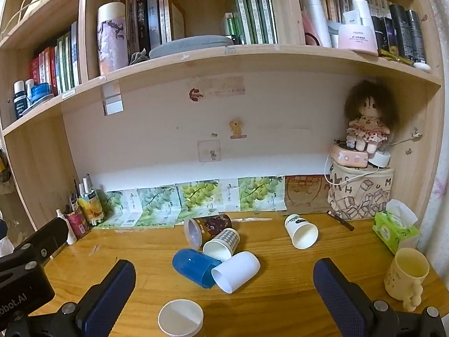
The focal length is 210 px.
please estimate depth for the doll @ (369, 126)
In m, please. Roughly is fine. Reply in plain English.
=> The estimated depth of the doll @ (369, 126) from the camera is 0.49 m.
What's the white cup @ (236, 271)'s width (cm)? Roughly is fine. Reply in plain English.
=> From the image, the width of the white cup @ (236, 271) is estimated at 6 cm.
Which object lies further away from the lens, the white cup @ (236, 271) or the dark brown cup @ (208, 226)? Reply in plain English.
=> As for the white cup @ (236, 271) and the dark brown cup @ (208, 226), the farther away is the dark brown cup.
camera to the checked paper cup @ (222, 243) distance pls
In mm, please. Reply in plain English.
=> The range from the camera to the checked paper cup @ (222, 243) is 472 mm.
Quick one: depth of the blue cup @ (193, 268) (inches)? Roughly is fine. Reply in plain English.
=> Seen from the camera, the blue cup @ (193, 268) lies at a depth of 17 in.
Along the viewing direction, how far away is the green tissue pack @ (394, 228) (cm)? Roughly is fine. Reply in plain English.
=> The green tissue pack @ (394, 228) lies at roughly 42 cm from the camera.
